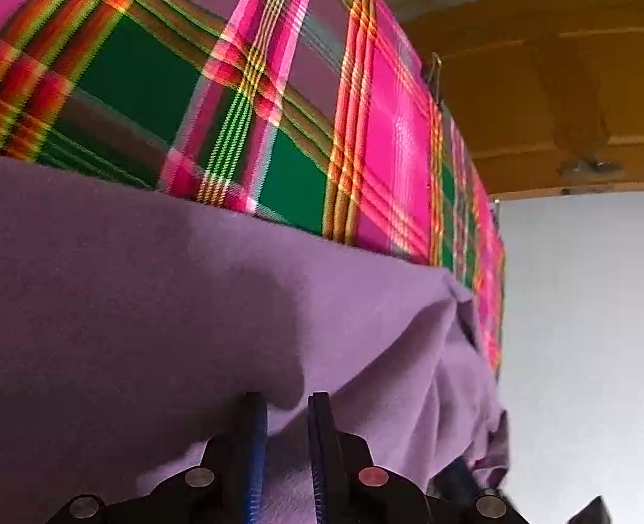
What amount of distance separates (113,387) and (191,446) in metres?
0.032

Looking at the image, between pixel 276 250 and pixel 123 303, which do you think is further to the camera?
pixel 276 250

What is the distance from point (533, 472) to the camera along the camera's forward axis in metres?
0.835

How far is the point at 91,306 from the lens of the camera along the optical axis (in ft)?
0.280

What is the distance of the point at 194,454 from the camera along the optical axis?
0.335 ft

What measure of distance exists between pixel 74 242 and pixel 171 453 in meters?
0.067

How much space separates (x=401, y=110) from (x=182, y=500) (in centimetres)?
29.6

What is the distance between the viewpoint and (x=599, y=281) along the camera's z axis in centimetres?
90.3

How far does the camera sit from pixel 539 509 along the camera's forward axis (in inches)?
30.49

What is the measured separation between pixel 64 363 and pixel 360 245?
161 millimetres

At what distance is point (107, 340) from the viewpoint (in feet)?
0.288

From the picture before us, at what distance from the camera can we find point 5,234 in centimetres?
6.7

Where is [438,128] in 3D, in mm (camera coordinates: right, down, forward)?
(119, -136, 356)

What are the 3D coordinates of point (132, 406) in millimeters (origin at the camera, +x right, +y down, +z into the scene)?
(-52, 39, 90)

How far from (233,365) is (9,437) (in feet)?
0.246

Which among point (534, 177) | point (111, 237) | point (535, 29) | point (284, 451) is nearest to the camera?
point (111, 237)

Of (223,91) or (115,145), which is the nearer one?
(115,145)

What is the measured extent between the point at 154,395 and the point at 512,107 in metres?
1.214

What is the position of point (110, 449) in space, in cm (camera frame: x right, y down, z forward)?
(-5.7, 5.0, 8.2)

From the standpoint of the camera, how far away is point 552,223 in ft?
3.432

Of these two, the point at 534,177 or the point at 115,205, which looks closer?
the point at 115,205

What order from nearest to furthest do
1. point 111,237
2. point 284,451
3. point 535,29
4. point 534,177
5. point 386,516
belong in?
point 386,516 < point 111,237 < point 284,451 < point 534,177 < point 535,29

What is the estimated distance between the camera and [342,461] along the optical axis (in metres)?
0.088
